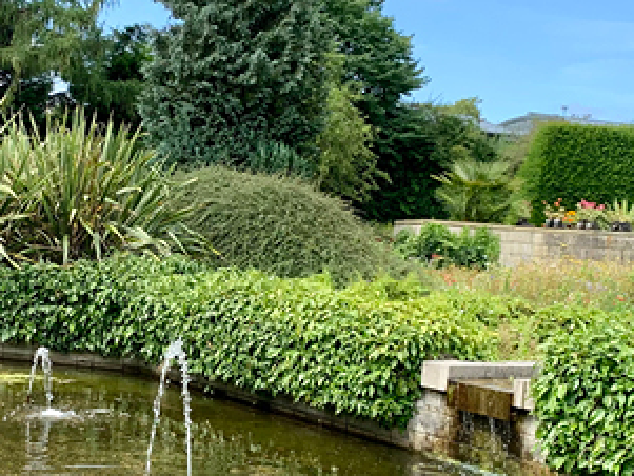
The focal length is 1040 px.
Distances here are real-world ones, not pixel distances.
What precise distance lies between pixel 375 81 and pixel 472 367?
2563cm

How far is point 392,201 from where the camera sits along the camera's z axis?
108 feet

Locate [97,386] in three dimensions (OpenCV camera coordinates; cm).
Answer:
(-211, 143, 978)

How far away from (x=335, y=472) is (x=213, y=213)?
7047mm

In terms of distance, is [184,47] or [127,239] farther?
[184,47]

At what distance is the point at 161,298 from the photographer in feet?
33.2

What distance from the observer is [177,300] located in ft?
32.6

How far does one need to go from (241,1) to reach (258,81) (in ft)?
4.94

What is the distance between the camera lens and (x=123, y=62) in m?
32.1

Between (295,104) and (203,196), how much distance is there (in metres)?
5.20

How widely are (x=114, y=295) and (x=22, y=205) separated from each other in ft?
6.77

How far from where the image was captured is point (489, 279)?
1275 cm

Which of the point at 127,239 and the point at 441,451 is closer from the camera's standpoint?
the point at 441,451

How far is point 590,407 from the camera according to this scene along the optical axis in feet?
20.7

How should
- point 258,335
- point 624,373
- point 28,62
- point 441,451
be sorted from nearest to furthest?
1. point 624,373
2. point 441,451
3. point 258,335
4. point 28,62

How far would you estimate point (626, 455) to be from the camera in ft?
20.1

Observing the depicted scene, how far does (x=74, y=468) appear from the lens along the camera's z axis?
6.21 meters

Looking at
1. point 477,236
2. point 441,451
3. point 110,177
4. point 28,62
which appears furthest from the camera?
point 28,62

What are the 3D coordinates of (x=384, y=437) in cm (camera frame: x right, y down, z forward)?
(50, 150, 787)

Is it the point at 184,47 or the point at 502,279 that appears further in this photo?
the point at 184,47

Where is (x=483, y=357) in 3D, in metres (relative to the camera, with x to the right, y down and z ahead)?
(1.24, 0.90, 8.03)

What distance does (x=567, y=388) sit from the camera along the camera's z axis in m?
6.43

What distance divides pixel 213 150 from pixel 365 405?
1072 cm
